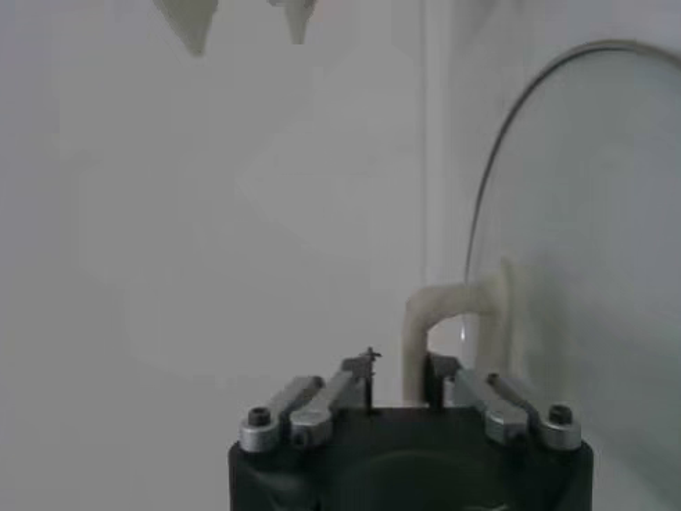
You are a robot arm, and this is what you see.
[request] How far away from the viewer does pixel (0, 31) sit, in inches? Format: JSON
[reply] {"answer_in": 21.1}
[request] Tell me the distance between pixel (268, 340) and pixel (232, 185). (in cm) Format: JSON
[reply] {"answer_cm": 19.0}
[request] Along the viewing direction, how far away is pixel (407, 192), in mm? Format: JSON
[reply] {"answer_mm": 562}
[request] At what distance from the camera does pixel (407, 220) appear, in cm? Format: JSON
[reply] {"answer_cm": 56.2}
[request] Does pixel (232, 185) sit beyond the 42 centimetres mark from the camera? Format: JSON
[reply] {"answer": true}
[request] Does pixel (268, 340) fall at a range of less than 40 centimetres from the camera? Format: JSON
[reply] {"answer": false}
